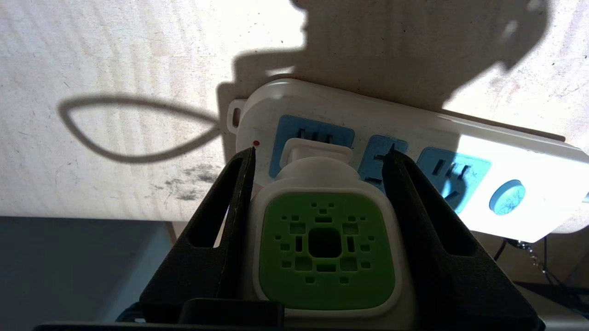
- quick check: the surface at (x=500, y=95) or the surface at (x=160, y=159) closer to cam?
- The surface at (x=500, y=95)
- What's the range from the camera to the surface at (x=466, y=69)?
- Around 15.2 centimeters
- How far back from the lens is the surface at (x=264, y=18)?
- Around 14.1 centimeters
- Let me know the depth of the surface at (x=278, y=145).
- Around 15.0 centimeters
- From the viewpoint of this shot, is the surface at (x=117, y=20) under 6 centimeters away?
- No
